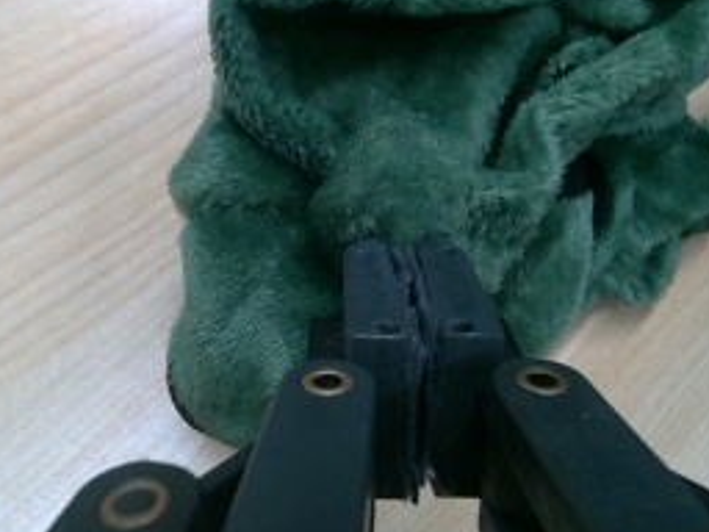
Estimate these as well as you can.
[request] Please report the distance between the lens and the spot at pixel (109, 134). Answer in centimeters. Round it.
[reply] About 18 cm.
[request] What's the camera's distance to the spot at pixel (416, 6), in centimeters? Round it.
[reply] About 10 cm.
[request] Compare the spot at pixel (430, 322) with the spot at pixel (20, 170): which one is closer to the camera?
[reply] The spot at pixel (430, 322).
